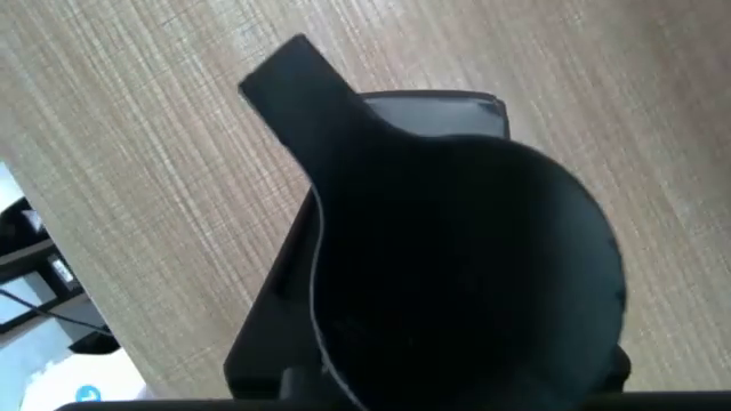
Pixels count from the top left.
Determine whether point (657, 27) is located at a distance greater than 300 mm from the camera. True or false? False
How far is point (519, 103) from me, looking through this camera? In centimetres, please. Approx. 16.0 cm
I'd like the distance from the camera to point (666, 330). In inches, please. Approx. 6.4 in
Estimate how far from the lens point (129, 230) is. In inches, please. Approx. 6.4 in
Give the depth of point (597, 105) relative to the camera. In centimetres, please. Approx. 15.9 cm
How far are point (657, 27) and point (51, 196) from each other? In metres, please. Approx. 0.272 m
